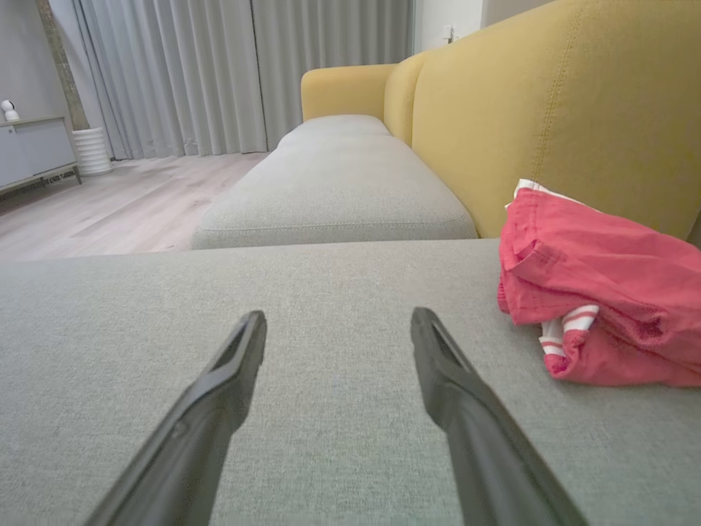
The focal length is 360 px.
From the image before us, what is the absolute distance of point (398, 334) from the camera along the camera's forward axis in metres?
0.27

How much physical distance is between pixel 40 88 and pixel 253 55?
176.8 centimetres

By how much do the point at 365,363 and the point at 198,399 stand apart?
0.18 m

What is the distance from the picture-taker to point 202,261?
42.4 centimetres

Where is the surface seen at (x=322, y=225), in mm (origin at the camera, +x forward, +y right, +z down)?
(660, -52, -67)

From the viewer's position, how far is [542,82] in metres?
0.54

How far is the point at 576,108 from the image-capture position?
522 millimetres

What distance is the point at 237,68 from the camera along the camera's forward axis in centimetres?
345.4

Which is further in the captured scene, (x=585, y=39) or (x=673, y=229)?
(x=673, y=229)

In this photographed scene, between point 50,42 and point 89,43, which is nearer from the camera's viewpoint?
point 50,42

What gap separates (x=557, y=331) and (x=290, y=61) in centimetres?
379.9

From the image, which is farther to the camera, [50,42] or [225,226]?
[50,42]

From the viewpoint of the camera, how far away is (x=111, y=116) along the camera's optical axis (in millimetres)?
3553

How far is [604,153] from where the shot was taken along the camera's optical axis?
1.770 feet

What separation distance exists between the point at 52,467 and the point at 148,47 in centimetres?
414.9

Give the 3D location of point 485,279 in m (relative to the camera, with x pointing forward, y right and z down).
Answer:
(0.357, 0.131, 0.017)

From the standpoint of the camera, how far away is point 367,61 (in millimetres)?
3480
